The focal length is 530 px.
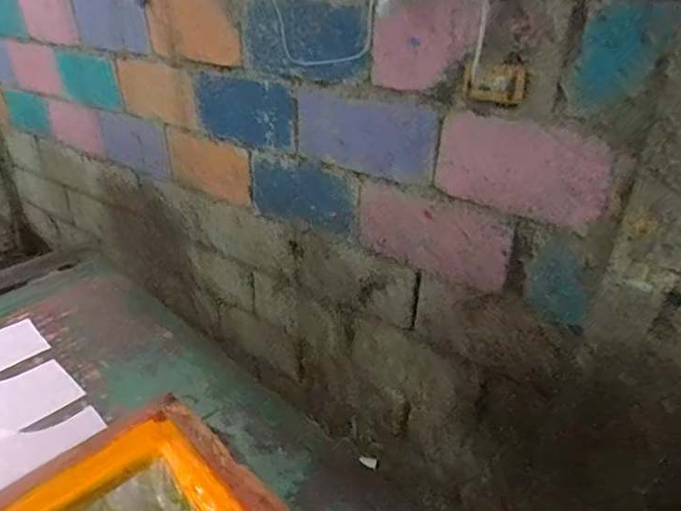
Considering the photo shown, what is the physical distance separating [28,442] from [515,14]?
109.1 centimetres

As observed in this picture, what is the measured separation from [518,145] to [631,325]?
1.408 ft

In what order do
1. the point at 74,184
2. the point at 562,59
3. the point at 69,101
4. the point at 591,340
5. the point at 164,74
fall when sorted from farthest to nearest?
1. the point at 74,184
2. the point at 69,101
3. the point at 164,74
4. the point at 591,340
5. the point at 562,59

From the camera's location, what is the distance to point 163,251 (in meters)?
2.17

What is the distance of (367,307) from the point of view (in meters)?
1.59

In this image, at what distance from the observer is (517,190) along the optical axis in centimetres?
116.5

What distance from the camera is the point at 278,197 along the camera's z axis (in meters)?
1.62

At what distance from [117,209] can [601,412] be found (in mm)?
1939

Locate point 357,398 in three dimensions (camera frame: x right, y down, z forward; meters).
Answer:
(0.054, 0.480, 1.790)

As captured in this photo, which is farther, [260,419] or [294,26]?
[294,26]

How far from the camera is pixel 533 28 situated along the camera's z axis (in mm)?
992

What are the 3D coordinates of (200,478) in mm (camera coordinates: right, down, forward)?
(-186, 295, 689)

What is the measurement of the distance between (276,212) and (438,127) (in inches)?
24.99

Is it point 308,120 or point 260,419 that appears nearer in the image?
point 260,419

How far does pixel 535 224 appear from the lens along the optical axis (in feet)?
3.82

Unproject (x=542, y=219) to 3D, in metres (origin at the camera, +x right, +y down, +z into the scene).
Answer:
(0.431, -0.077, 1.165)

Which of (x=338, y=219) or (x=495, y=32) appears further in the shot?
(x=338, y=219)

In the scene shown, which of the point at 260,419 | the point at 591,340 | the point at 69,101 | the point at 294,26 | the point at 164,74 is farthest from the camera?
the point at 69,101

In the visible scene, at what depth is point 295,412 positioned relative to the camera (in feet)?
6.69

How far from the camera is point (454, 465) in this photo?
1637 mm

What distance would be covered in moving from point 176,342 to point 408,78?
76.8 centimetres

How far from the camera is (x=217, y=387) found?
0.85 meters

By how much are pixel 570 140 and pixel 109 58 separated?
1608 mm
